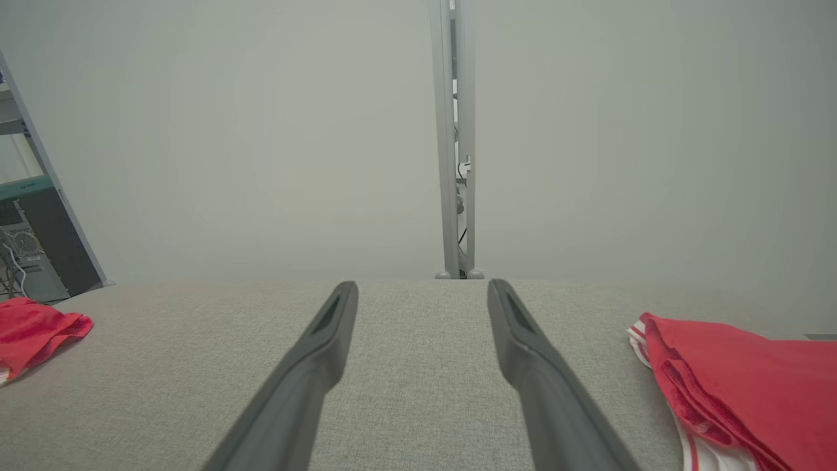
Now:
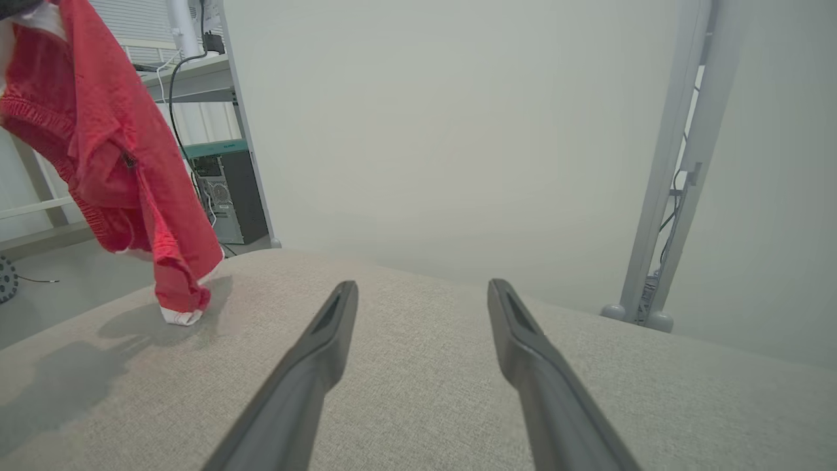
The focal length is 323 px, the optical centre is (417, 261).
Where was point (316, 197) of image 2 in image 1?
[149, 228]
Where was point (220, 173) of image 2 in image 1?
[20, 219]
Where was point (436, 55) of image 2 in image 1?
[248, 80]
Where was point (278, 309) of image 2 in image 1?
[114, 336]
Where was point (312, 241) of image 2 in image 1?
[154, 275]
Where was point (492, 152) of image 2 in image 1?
[319, 163]
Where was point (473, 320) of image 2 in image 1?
[306, 302]
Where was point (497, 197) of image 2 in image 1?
[332, 201]
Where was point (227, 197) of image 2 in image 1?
[37, 246]
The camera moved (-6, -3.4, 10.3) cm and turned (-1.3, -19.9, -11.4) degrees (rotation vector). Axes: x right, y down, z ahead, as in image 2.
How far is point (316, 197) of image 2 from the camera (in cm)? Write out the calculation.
In image 1: (149, 228)
Lens distortion: small
Without the rotation = (149, 228) rotated by (1.3, 19.9, 11.4) degrees = (309, 194)
Disparity in x = 309 − 316 = -7 px, too small to triangulate
Estimated depth ≈ 88.5 cm
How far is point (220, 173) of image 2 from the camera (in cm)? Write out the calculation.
In image 1: (20, 219)
Lens distortion: too large to triangulate
Estimated depth ≈ 142.5 cm
